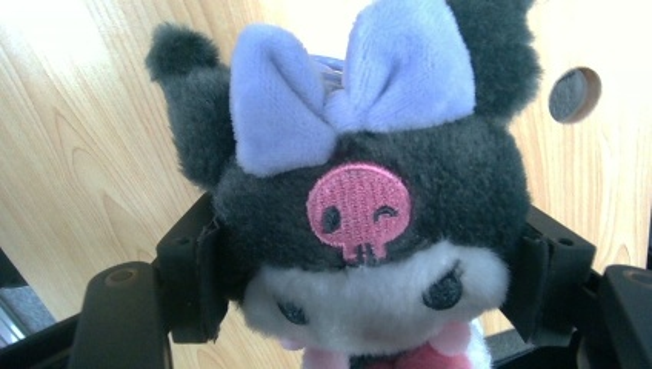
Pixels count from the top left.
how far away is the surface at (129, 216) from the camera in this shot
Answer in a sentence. It's about 28.5 centimeters away.
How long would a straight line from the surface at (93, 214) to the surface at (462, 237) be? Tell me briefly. approx 31.0 centimeters
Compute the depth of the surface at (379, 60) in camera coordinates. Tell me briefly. Approximately 6.0 centimeters.
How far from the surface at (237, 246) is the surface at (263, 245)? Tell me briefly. 0.7 centimeters or so.
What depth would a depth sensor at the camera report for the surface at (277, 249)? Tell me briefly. About 7.0 centimeters from the camera.
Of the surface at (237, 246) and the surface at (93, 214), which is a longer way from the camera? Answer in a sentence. The surface at (93, 214) is more distant.
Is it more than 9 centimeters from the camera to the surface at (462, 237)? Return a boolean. False
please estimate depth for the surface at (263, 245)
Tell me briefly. Approximately 7.0 centimeters.
